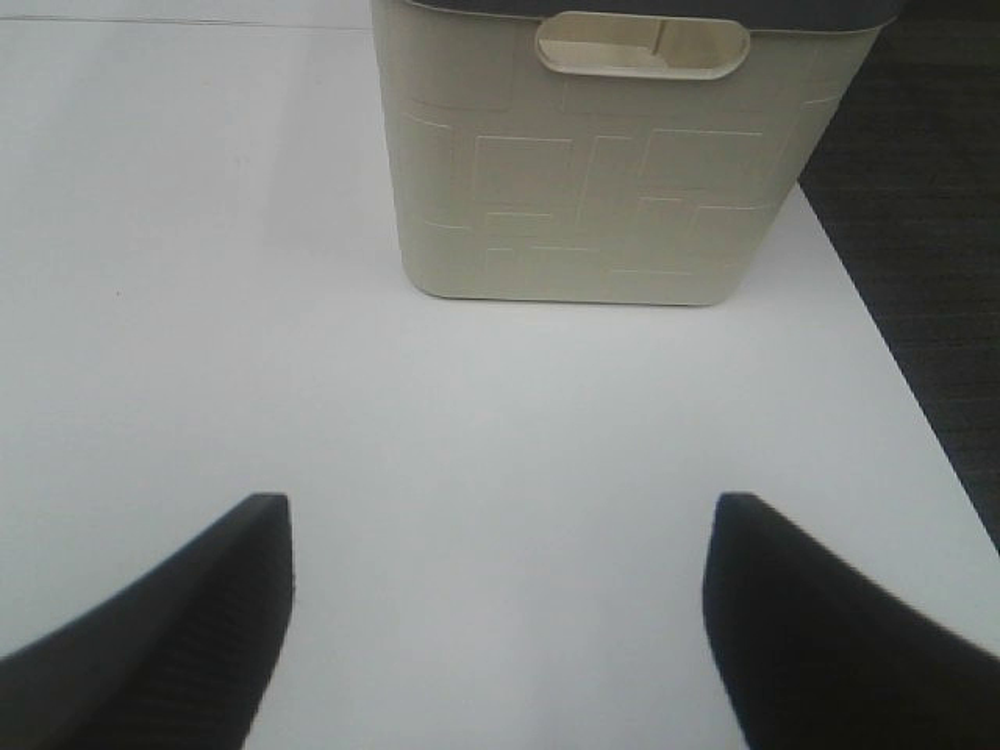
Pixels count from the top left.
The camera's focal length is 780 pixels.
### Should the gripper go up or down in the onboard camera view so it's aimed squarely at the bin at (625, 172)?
Up.

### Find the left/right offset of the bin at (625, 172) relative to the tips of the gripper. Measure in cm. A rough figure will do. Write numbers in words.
Six centimetres to the right.

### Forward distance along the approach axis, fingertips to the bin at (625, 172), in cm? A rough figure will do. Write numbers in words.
Twenty-four centimetres.

